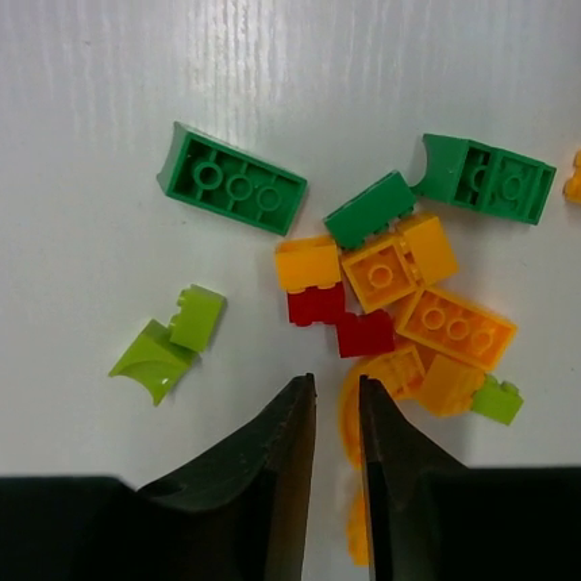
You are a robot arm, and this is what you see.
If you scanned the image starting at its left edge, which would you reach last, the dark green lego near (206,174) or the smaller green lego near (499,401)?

The smaller green lego.

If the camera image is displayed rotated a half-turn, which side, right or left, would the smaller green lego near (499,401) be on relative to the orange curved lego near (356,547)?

Left.

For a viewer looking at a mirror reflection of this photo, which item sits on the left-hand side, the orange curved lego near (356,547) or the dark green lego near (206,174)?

The orange curved lego.

